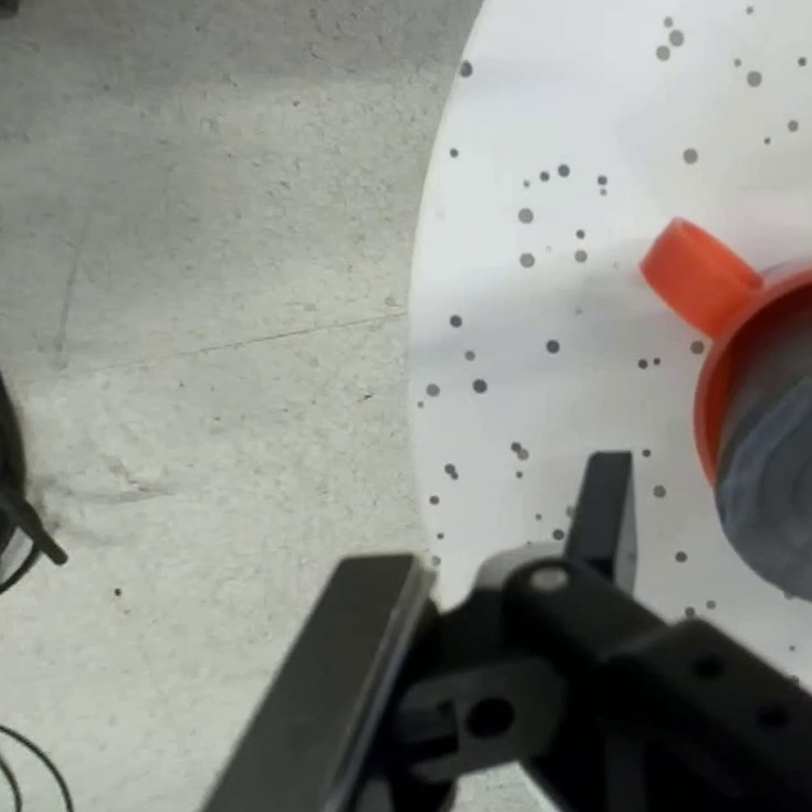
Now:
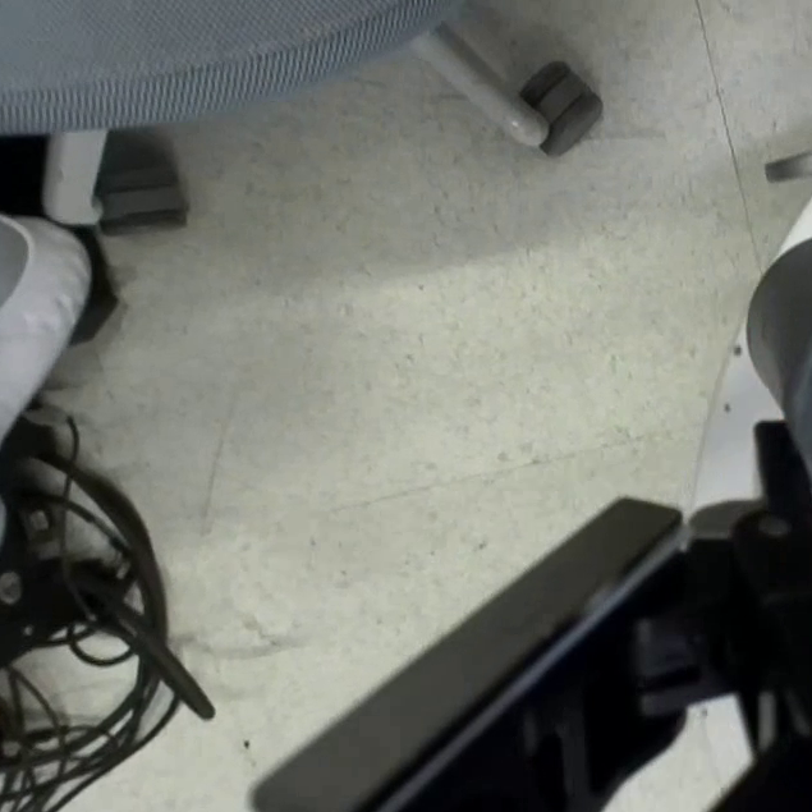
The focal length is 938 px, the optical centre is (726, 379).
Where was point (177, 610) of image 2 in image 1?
[34, 450]
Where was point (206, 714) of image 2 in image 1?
[64, 565]
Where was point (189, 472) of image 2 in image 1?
[40, 300]
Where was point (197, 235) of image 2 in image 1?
[35, 28]
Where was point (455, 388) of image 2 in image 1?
[337, 221]
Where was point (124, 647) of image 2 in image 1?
out of view
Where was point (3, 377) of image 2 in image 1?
out of view
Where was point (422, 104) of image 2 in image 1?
out of view
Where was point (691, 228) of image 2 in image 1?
hidden
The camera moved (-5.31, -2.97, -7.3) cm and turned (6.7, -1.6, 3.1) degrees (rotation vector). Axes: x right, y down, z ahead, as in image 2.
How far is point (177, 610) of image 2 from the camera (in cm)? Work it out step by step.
Match in image 1: (34, 450)
Lens distortion: small
Corrected for the turn = (34, 450) rotated by (-6.7, 1.6, -3.1) degrees = (69, 596)
Parallax in x = 69 - 177 = -108 px
Pixels from centre = 69 - 726 = -657 px
Depth = (focal length · move right - pixels from centre · move ahead) / parallax = (938 · (-5.31) - (-657) · (-7.3)) / (-108) = (-4980.78 - 4796.1) / (-108) = -9776.88 / (-108) = 90.5 cm
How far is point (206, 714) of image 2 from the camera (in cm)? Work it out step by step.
Match in image 1: (64, 565)
Lens distortion: small
Corrected for the turn = (64, 565) rotated by (-6.7, 1.6, -3.1) degrees = (96, 713)
Parallax in x = 96 - 206 = -110 px
Pixels from centre = 96 - 726 = -630 px
Depth = (focal length · move right - pixels from centre · move ahead) / parallax = (938 · (-5.31) - (-630) · (-7.3)) / (-110) = (-4980.78 - 4599) / (-110) = -9579.78 / (-110) = 87.1 cm
